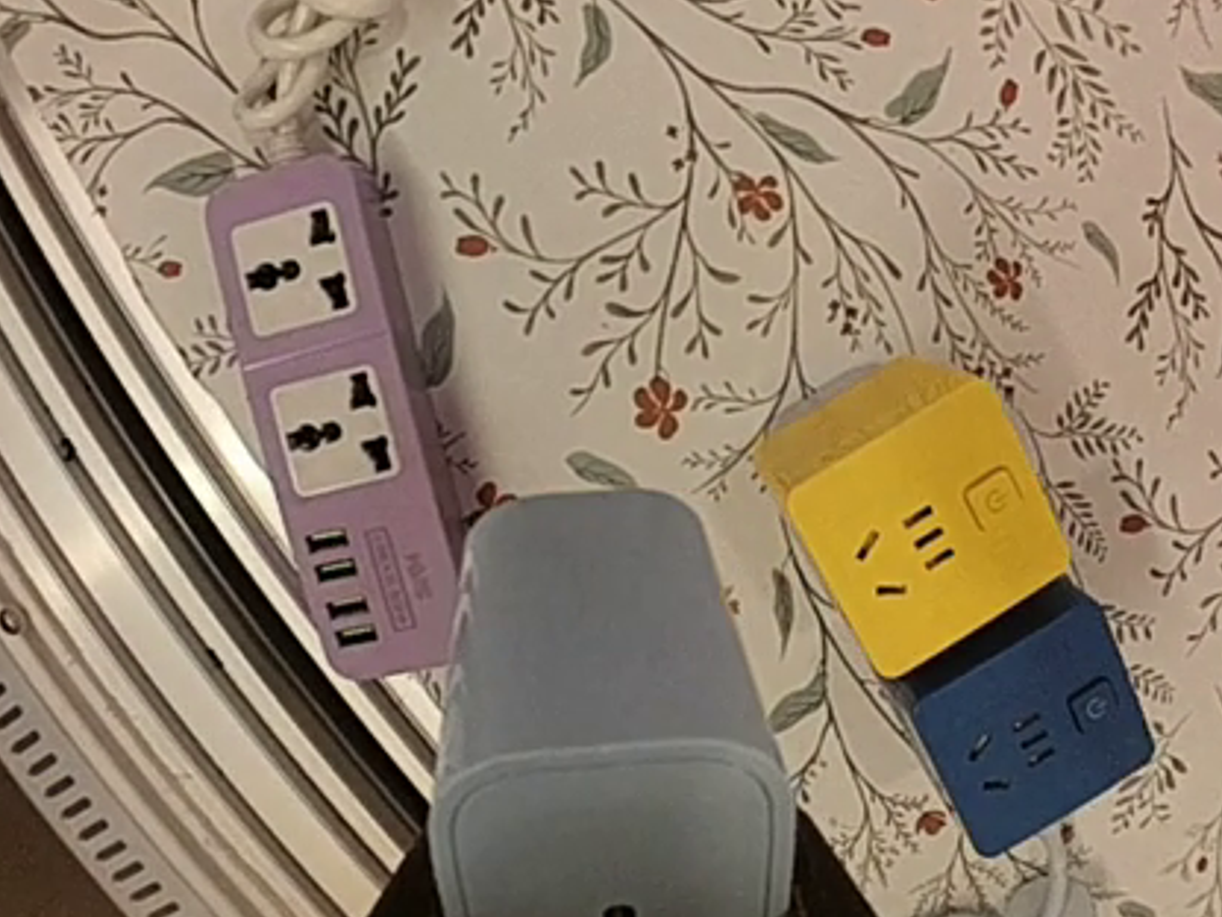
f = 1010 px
Prompt: A puck slides from the yellow plastic cube socket near [906, 480] horizontally toward the right border of the image. Will it go over the image's central vertical line? Format: JSON
Response: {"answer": "no"}

Prompt: If objects in the photo were listed from top to bottom, which of the dark blue cube socket near [1029, 715] or the purple plastic power strip would come earlier? Format: JSON
Response: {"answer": "the purple plastic power strip"}

Prompt: To shift a digital zoom from framing the purple plastic power strip to framing the yellow plastic cube socket near [906, 480], which horizontal direction must the view pan in the image, left or right? Format: JSON
Response: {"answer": "right"}

Prompt: If the dark blue cube socket near [1029, 715] is tapped gently on its right side as the camera sees it, so it shifts a bit, are the purple plastic power strip and the dark blue cube socket near [1029, 715] closer together or further apart afterwards? Format: JSON
Response: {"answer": "closer together"}

Prompt: Which way does the floral-patterned table cloth near [1044, 16] travel if it's shoved inward, toward the photo's middle, left or right? Format: JSON
Response: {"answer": "left"}

